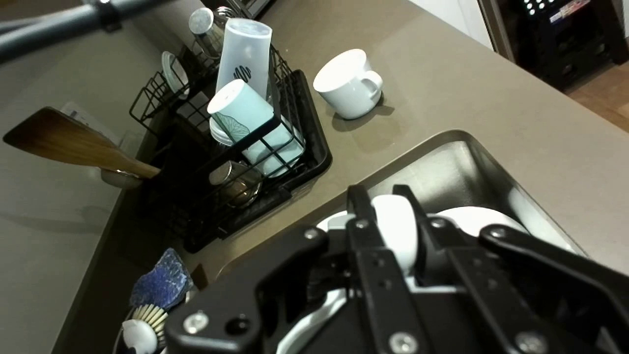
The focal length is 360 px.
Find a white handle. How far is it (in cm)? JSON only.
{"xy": [372, 79], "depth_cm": 50.6}
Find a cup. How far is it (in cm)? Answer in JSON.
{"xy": [348, 84], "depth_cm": 51.1}
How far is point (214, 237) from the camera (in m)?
0.572
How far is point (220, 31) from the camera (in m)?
0.569
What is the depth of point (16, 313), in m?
0.425
